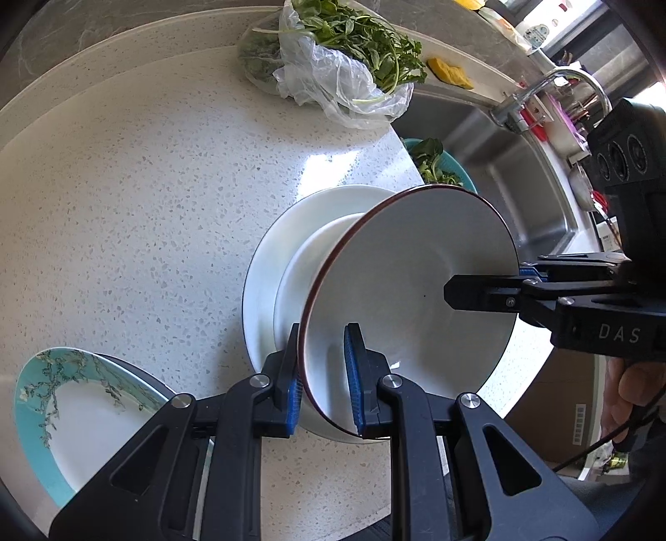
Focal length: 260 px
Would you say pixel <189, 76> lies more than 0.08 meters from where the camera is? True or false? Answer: true
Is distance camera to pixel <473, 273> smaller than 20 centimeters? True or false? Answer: true
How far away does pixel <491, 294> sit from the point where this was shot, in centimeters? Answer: 10.5
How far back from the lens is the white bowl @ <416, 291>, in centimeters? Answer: 12.9
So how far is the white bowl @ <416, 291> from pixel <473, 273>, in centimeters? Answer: 3.3
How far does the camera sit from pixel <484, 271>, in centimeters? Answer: 11.7
